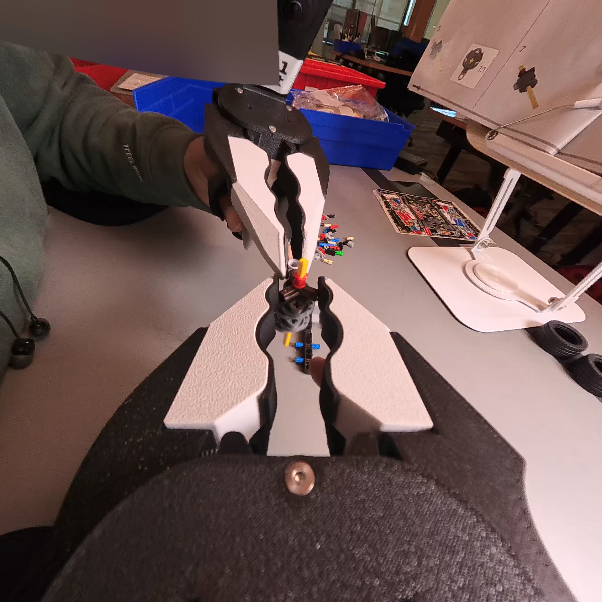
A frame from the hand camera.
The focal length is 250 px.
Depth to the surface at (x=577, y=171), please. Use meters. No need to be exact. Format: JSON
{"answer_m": 0.23}
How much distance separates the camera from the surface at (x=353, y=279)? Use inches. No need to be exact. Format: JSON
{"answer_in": 13}
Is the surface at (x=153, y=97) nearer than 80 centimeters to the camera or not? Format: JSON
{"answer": true}
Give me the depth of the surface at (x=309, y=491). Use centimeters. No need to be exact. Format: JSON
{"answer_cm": 5}
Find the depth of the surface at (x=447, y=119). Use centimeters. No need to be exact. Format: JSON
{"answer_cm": 177}
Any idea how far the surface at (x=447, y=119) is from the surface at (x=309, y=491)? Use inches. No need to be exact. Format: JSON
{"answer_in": 94}
